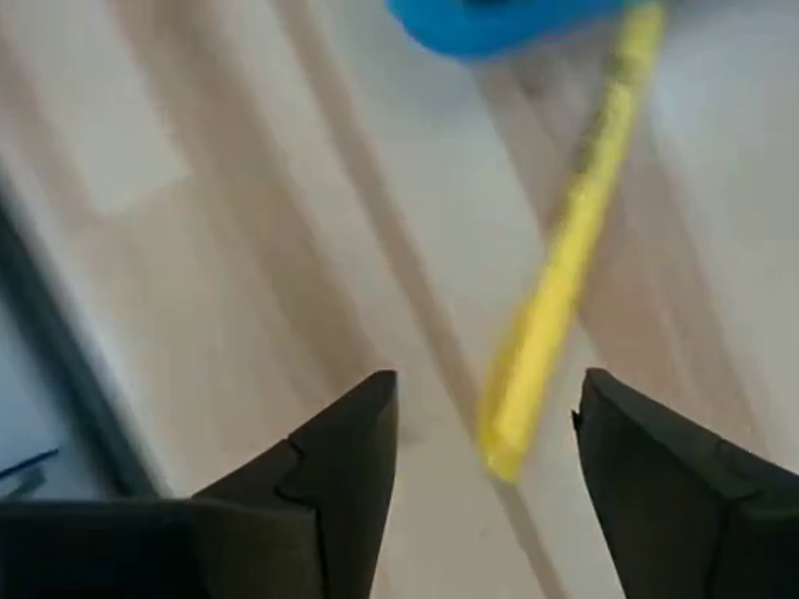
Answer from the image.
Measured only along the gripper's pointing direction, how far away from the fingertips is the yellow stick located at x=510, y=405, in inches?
Around 1.5 inches.
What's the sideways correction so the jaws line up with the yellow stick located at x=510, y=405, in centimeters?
Right by 1.2 centimeters.
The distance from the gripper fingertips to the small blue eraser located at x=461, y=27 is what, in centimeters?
Around 8.6 centimeters.
